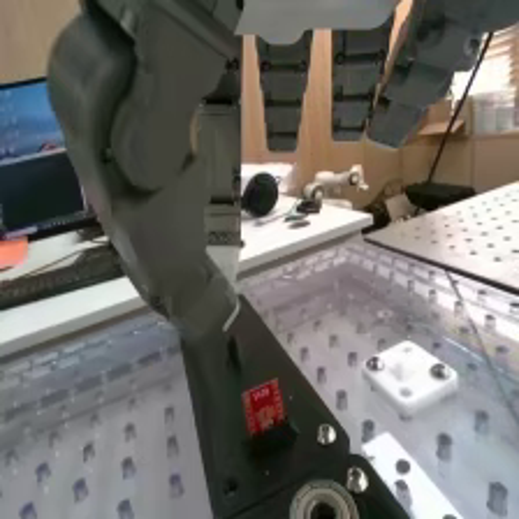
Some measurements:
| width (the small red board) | 1.9 cm |
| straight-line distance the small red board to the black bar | 2.7 cm |
